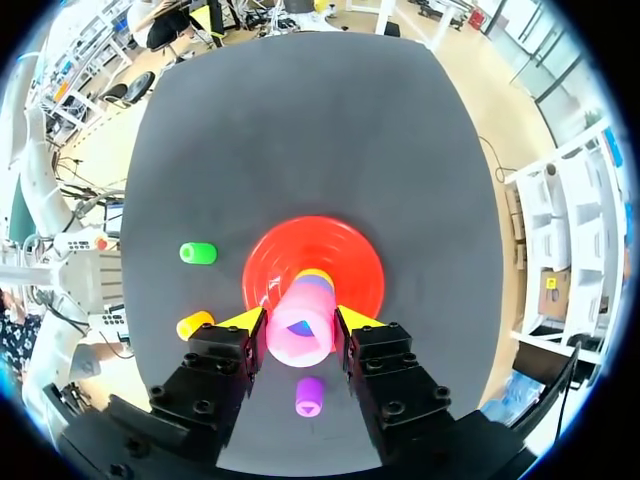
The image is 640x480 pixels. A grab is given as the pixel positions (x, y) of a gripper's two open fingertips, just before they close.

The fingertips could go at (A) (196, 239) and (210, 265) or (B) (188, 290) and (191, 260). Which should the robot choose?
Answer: A

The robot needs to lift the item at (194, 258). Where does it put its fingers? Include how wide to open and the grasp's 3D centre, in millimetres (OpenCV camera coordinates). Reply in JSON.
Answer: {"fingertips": [[201, 271], [202, 235]], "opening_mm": 45, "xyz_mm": [-135, 25, 244]}

